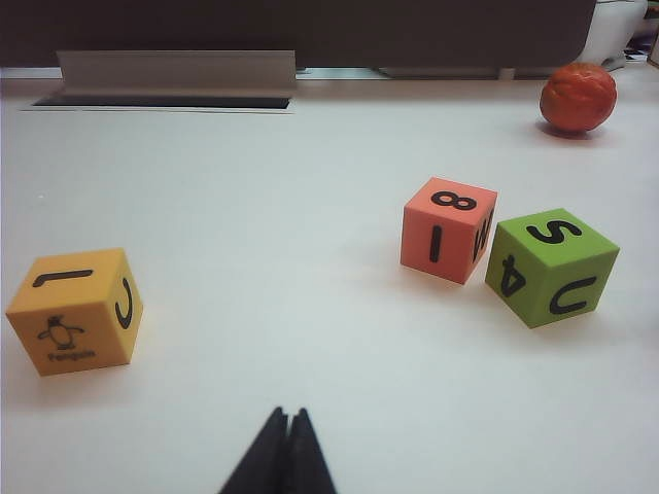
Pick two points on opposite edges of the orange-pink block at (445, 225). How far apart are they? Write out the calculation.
Real size ≈ 7.1 cm
Endpoints: (433, 275), (456, 182)
Size in pixels = √((456 - 433)² + (275 - 182)²) = 96 px
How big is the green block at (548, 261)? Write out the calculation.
Real size ≈ 7.8 cm
Endpoints: (523, 322), (569, 213)
Size in pixels = √((569 - 523)² + (322 - 213)²) = 118 px
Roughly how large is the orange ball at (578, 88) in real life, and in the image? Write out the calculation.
Real size ≈ 7.7 cm
Endpoints: (578, 62), (578, 134)
Size in pixels = 134 - 62 = 72 px
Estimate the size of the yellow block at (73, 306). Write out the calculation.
Real size ≈ 7.0 cm
Endpoints: (67, 253), (82, 371)
Size in pixels = √((82 - 67)² + (371 - 253)²) = 119 px
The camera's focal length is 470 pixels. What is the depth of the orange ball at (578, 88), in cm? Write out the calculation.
Depth = focal length × real size / size in pixels = 470 × 7.7 / 72 = 50.3 cm
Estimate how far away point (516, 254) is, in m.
0.292
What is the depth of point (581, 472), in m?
0.218
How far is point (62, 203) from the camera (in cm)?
43.9
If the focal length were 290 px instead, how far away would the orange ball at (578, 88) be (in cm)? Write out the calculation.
Depth = focal length × real size / size in pixels = 290 × 7.7 / 72 = 31.0 cm
